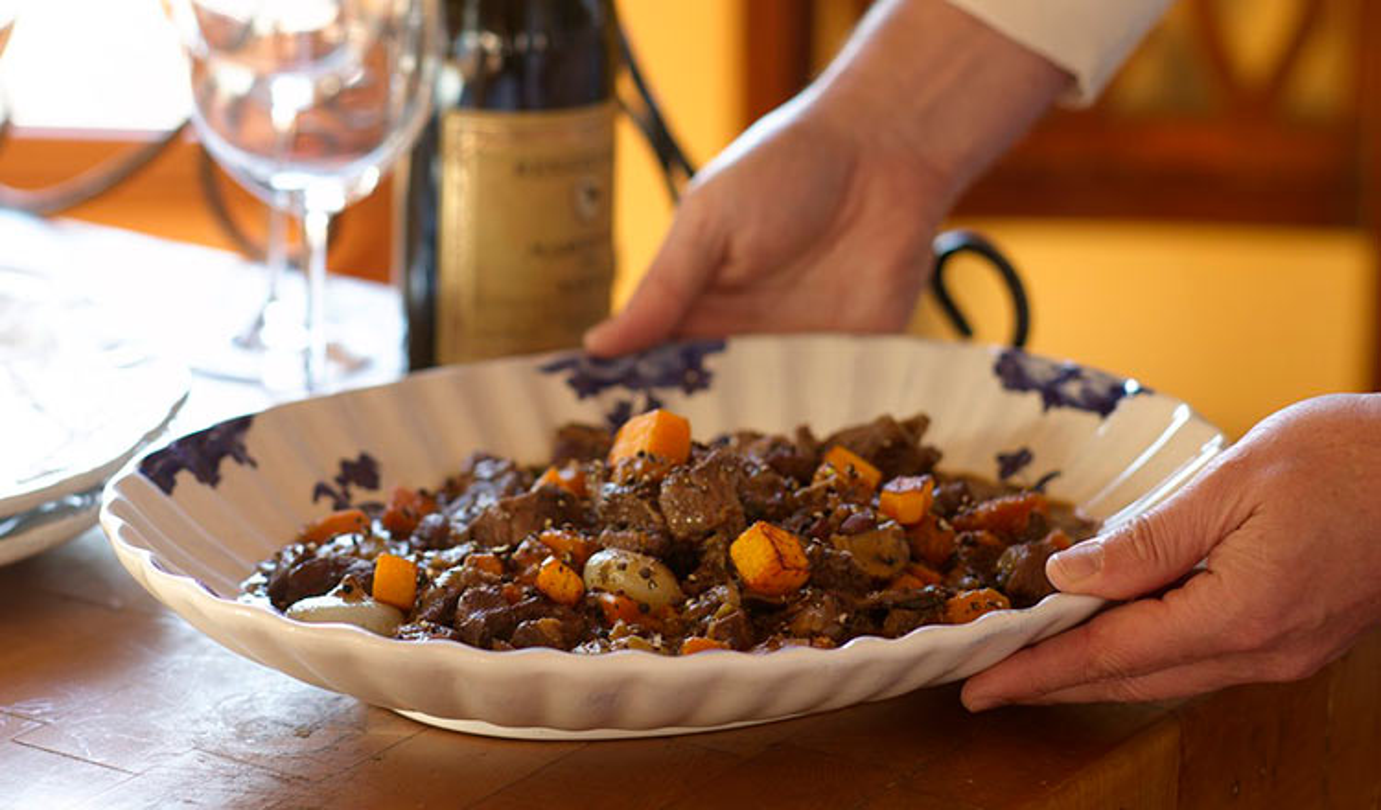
[INFO] the carrot slice at (1004, 514) len (cm): 3.3
[INFO] the wine bottle label at (523, 231) length estimate (cm): 10.7
[INFO] the wine bottle label at (523, 231) aperture needed (cm): 7.5
[INFO] further back: the chunk of braised beef at (888, 448) or the wine bottle label at (523, 231): wine bottle label
